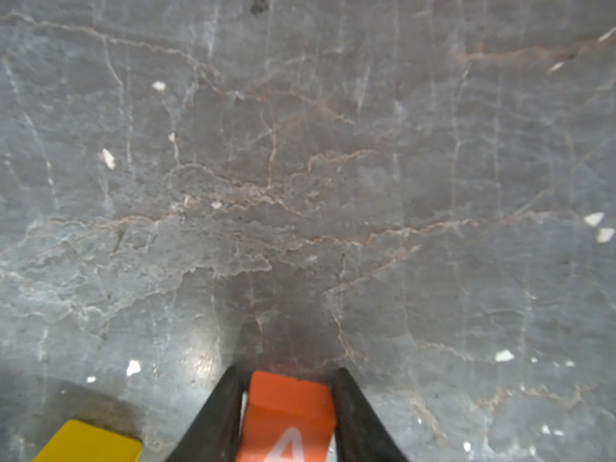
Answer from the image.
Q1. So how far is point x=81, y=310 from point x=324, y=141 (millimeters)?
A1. Around 97 mm, point to point.

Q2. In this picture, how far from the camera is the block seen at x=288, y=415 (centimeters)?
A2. I'd say 8.1 cm.

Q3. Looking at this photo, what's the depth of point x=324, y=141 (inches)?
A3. Roughly 3.2 in from the viewpoint.

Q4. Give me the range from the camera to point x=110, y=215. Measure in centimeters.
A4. Maybe 7.9 cm.

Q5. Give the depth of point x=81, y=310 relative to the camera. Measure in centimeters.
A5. Estimated at 8.3 cm.

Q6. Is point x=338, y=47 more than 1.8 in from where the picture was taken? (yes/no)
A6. Yes

